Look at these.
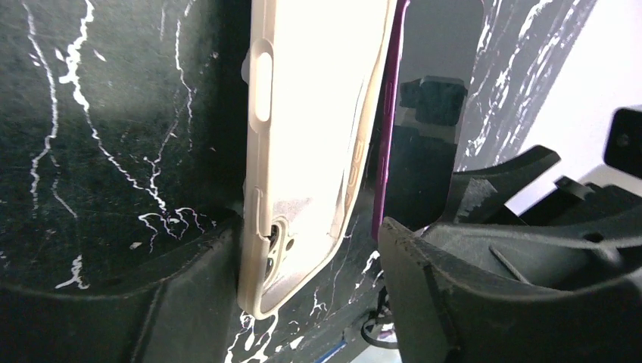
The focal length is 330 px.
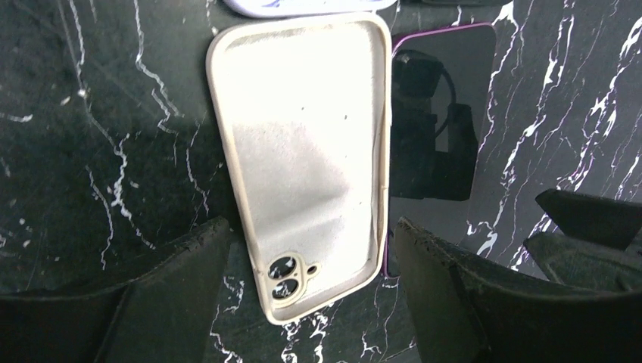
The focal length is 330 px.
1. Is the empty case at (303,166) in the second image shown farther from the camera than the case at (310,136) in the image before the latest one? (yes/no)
Yes.
